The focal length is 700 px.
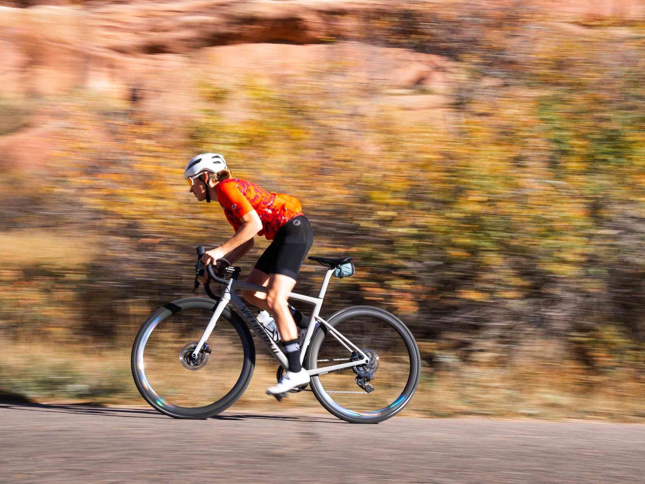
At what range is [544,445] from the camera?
456 cm

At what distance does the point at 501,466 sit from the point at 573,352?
282 centimetres

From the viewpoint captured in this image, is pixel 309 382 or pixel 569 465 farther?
pixel 309 382

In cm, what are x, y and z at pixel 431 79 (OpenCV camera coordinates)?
(131, -196, 855)

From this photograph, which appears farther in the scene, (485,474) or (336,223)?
(336,223)

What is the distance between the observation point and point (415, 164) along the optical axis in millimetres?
6511

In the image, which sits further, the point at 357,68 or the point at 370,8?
the point at 370,8

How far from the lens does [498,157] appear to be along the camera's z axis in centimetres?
646

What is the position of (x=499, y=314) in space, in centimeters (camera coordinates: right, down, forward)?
(160, 66, 643)

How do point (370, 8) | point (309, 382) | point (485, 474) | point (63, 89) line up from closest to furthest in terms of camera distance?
point (485, 474)
point (309, 382)
point (370, 8)
point (63, 89)

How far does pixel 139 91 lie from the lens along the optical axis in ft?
30.8

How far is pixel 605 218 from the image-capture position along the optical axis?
21.0ft

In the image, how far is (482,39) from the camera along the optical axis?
766cm

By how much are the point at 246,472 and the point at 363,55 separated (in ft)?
18.7

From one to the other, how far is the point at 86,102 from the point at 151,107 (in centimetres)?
81

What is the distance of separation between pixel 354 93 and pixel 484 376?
3.29 m

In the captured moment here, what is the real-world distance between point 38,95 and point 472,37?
48.0ft

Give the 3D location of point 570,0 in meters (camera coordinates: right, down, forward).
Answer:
(5.35, -5.23, 15.45)

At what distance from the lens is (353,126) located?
7.16 metres

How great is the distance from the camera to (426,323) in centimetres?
654

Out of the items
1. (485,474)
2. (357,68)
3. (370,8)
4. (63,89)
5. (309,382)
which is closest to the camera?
(485,474)

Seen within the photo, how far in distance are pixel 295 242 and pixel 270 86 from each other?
3046 mm

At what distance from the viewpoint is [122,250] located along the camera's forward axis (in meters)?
6.64
